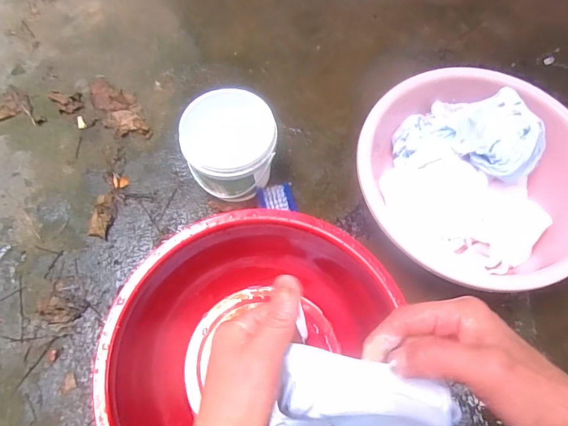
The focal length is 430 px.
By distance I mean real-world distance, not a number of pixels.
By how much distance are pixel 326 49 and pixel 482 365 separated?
65.7 cm

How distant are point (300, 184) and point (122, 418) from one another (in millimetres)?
390

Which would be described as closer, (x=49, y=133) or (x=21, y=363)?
(x=21, y=363)

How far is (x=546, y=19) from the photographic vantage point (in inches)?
31.16

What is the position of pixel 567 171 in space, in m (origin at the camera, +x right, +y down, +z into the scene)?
(0.392, -0.058, 0.597)

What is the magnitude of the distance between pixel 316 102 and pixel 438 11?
29.6cm

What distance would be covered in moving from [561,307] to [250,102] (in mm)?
516

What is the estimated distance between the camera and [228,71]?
75.0cm

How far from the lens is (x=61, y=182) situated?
67.0 centimetres

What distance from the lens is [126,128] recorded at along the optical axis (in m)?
0.704

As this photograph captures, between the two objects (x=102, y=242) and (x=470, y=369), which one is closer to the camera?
(x=470, y=369)

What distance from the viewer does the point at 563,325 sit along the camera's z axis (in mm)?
599

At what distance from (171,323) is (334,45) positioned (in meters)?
0.551

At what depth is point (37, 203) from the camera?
2.152 feet

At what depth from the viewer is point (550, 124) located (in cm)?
60.6

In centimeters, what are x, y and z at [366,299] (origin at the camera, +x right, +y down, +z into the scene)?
(10.7, 11.1, 56.0)

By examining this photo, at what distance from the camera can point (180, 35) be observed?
776mm

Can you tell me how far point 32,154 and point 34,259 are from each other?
0.176 meters

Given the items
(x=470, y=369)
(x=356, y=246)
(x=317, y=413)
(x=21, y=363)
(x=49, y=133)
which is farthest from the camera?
(x=49, y=133)

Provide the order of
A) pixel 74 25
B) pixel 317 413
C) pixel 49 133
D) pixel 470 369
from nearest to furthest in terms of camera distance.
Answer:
pixel 470 369 < pixel 317 413 < pixel 49 133 < pixel 74 25

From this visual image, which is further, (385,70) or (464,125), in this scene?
(385,70)

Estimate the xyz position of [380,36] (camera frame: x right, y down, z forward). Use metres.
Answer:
(0.173, -0.320, 0.774)

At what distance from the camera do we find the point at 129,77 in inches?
29.10
